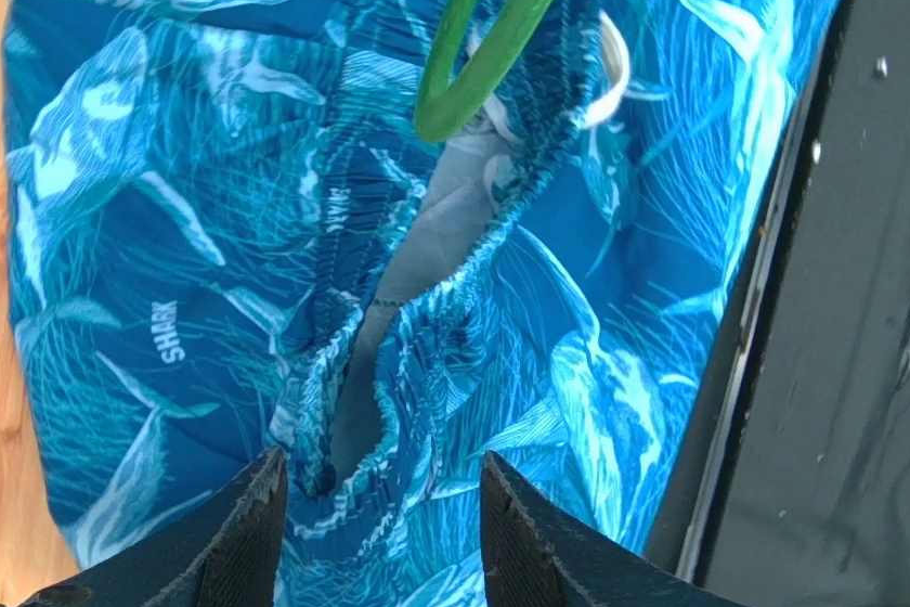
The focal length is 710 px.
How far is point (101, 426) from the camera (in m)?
0.244
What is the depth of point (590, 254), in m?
0.260
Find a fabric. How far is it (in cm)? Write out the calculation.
Position in the image: (249, 312)
Edge pixels: (18, 349), (709, 349)
Span in pixels = 709 - 18 = 691 px
Physical span ≈ 24.8 cm
Depth = focal length · physical span / span in pixels = 710 · 24.8 / 691 = 25.5 cm
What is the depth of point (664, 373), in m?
0.263
